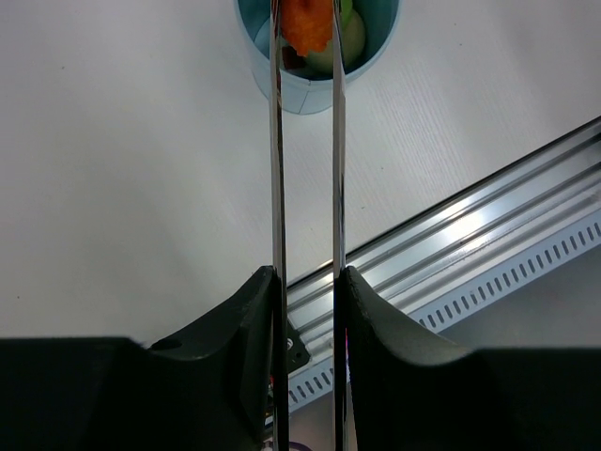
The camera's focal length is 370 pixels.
The photo places the spot at (x=582, y=318) at a depth of 17.5 in.
Of the spot at (x=99, y=59) and the spot at (x=210, y=317), the shallower in depth is the spot at (x=210, y=317).
From the viewpoint of this photo, the spot at (x=449, y=26) is 14.7 in away.
The spot at (x=95, y=317) sits 15.7 in from the camera.
The spot at (x=259, y=192) sits 15.3 in from the camera.
The actual distance between the spot at (x=259, y=192) and the spot at (x=95, y=317) is close to 9.0 in.
